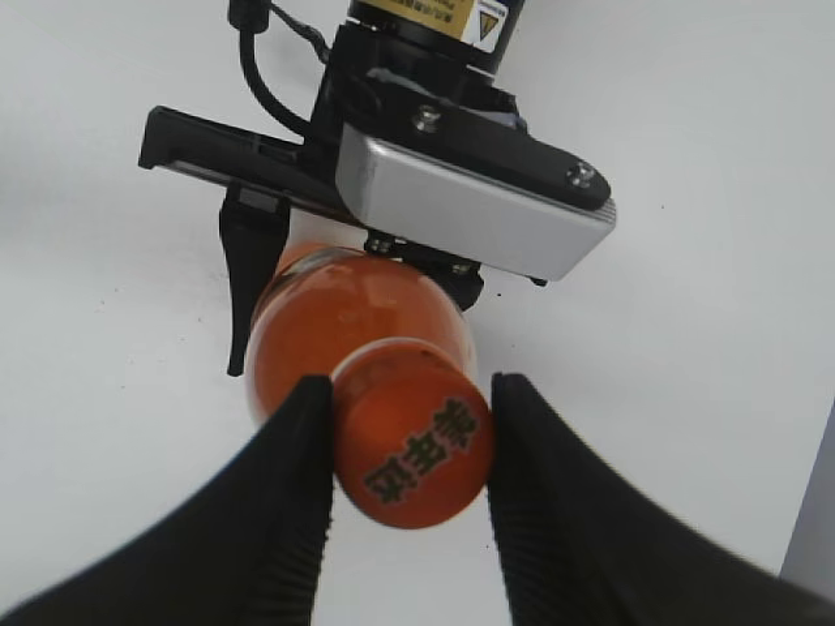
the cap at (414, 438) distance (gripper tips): 0.012m
